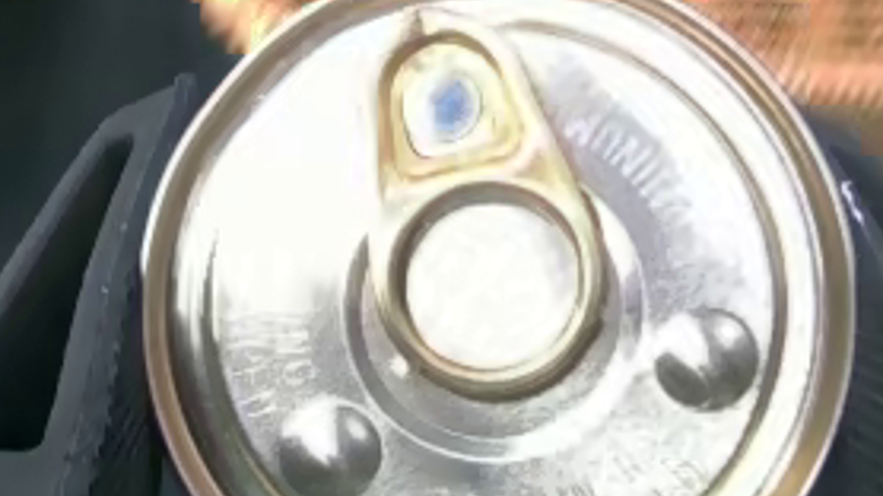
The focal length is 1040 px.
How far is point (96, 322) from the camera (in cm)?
9.6
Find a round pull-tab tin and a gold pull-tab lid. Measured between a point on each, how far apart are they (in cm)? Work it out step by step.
Round pull-tab tin: pixel (500, 268), depth ≈ 9.9 cm
Gold pull-tab lid: pixel (471, 154), depth ≈ 10.1 cm
Offset in the image plane ≈ 1.1 cm
Depth offset = 10.1 − 9.9 = 0.2 cm
Distance = √(offset in the image plane² + depth offset²) = √(1.1² + 0.2²) = 1.1 cm
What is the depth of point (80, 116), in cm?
25.5
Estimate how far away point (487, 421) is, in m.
0.098
